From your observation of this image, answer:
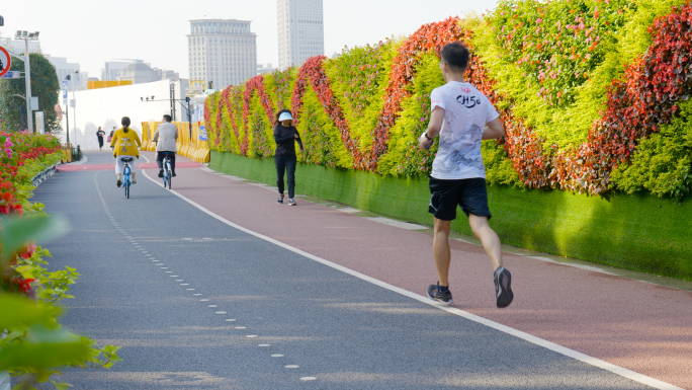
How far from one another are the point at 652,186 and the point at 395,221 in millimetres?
6164

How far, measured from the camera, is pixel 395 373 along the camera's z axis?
14.7 ft

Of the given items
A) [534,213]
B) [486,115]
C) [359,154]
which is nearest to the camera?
[486,115]

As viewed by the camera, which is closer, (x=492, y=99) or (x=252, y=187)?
(x=492, y=99)

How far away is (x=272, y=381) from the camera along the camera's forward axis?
437 cm

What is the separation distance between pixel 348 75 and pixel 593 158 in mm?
8250

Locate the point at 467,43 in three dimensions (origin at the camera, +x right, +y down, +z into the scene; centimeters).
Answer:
(174, -217, 1102)

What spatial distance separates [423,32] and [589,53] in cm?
455

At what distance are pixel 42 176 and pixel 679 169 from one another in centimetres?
2393

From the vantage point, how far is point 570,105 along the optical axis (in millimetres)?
8820

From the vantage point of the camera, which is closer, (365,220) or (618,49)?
(618,49)

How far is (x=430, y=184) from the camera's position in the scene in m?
6.37

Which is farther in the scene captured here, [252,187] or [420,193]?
[252,187]

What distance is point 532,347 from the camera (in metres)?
4.99

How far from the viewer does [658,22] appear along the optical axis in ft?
23.9

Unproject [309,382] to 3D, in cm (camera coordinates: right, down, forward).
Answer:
(-21, 105, 434)

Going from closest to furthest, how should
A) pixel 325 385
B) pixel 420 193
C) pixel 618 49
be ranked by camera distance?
pixel 325 385, pixel 618 49, pixel 420 193

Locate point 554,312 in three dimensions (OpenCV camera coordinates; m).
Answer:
(1.64, 0.92, 6.06)

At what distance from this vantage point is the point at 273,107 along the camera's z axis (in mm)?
22969

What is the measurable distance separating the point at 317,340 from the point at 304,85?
14.6 meters

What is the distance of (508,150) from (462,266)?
2.27m

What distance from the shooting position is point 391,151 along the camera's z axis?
13.7m

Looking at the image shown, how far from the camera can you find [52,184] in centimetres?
2494
